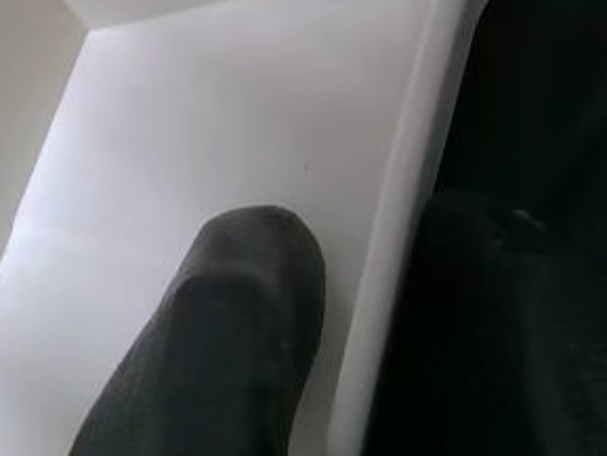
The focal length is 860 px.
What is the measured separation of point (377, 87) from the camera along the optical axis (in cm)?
12.1

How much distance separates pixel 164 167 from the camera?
0.414 ft

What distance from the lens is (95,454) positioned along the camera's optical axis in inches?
2.52

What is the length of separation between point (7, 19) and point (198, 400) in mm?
79

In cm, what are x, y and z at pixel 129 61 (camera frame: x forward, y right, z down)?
(13.5, -2.8, -2.7)

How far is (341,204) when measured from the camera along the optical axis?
4.51 inches

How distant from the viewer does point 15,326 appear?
0.399ft

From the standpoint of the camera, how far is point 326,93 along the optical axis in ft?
0.405

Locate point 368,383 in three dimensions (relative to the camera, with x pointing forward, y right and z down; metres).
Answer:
(0.068, 0.005, 0.012)

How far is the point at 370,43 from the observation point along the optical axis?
0.407 feet

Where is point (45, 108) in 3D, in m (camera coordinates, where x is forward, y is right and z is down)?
(0.131, -0.040, -0.019)

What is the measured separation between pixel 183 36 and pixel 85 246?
0.121ft

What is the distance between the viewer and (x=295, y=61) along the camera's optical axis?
0.416 ft

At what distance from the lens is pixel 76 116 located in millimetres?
132

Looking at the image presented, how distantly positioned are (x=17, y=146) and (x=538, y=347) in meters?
0.088

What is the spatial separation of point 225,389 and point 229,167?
0.063 meters
